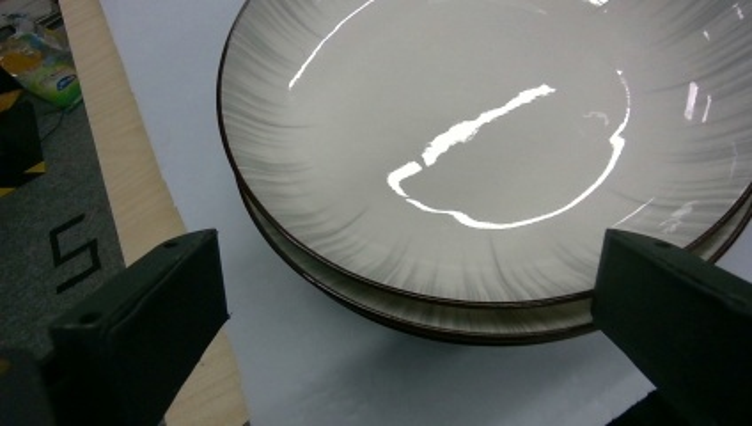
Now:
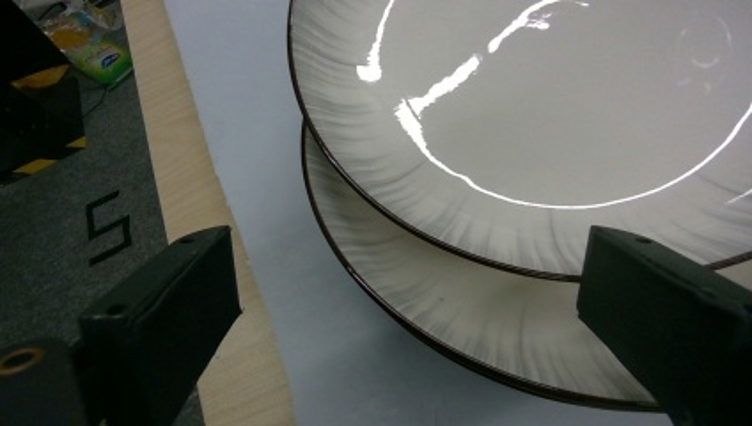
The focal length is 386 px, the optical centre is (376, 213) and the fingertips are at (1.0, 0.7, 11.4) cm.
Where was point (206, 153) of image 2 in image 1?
[154, 162]
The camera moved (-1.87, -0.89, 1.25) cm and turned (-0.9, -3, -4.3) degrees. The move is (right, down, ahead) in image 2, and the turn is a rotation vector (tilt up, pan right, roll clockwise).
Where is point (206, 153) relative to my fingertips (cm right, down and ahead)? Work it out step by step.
Match in image 1: (154, 162)
Lens distortion: small
Without the rotation = (154, 162) rotated by (0.9, 3, 4.3) degrees = (184, 142)
Shift in x = 184 - 206 = -22 px
Pixels from centre = 184 - 376 = -192 px
Depth = (focal length * move right - pixels from centre * move ahead) / shift = (386 * (-1.87) - (-192) * 1.25) / (-22) = (-721.82 - (-240)) / (-22) = -481.82 / (-22) = 21.9 cm
Right of the camera = (x - centre x) * depth / focal length = (206 - 376) * 21.9 / 386 = -9.6 cm
Down from the camera = (y - centre y) * depth / focal length = (153 - 213) * 21.9 / 386 = -3.4 cm
From the fingertips = (right, down, depth) - fingertips = (-9.6, -3.4, 21.9) - (1.0, 0.7, 11.4) = (-10.6, -4.1, 10.5) cm
Between the fingers? no
